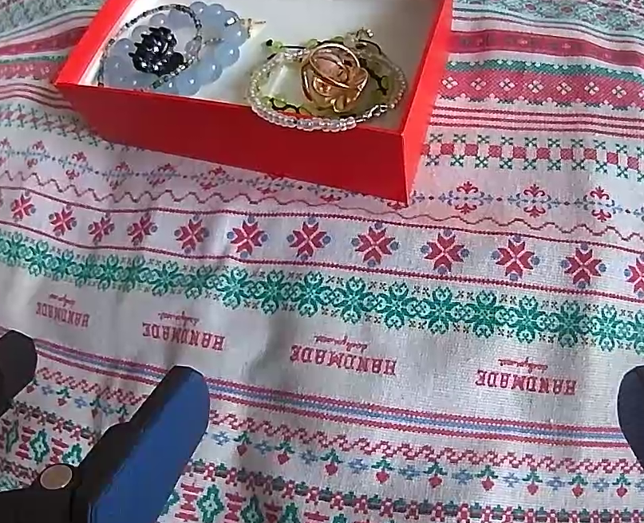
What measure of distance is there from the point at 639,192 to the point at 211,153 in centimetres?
22.0

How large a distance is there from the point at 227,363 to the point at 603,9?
0.306 meters

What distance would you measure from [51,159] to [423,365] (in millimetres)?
250

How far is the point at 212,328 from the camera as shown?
8.68 inches

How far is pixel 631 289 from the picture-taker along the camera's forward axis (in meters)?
0.188

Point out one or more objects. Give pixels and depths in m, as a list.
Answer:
- dark clip [157, 49]: 0.229 m

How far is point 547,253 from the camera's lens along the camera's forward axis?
201 millimetres

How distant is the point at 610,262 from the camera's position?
0.632ft

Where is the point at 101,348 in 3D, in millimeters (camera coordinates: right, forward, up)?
(-113, 229, -44)

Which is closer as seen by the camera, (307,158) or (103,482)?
(103,482)

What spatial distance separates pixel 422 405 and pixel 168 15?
0.791 feet

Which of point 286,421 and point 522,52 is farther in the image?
point 522,52

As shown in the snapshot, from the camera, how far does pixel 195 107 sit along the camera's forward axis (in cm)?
20.8

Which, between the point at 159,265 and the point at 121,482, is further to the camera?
the point at 159,265

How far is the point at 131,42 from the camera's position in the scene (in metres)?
0.242

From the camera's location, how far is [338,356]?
20.4cm

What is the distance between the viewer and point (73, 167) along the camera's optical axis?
0.271m

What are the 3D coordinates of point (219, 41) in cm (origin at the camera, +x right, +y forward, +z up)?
(-5.7, 23.3, 11.1)
